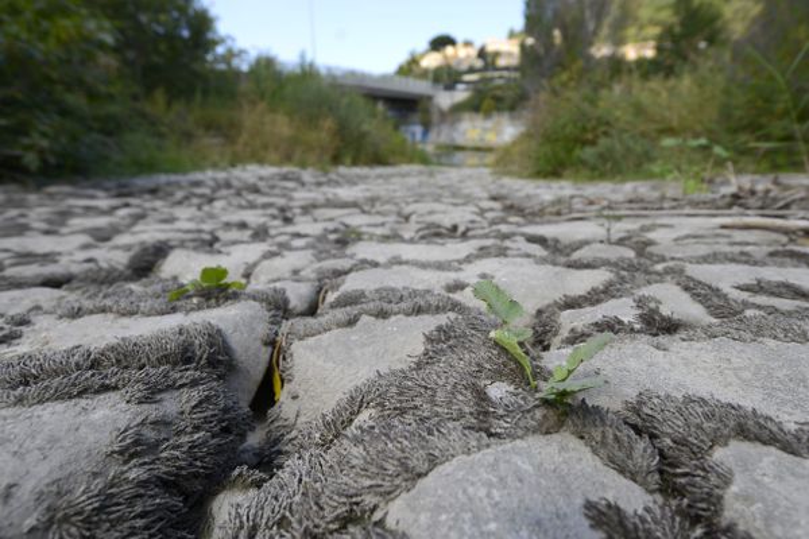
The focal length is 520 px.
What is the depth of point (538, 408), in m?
0.294
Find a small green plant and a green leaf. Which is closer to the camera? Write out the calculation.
Small green plant: pixel (522, 334), depth ≈ 34.7 cm
Green leaf: pixel (569, 388), depth ≈ 27.8 cm
Depths: 27.8 < 34.7
Closer to the camera: green leaf
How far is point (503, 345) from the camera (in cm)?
34.7
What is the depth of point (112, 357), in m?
0.351
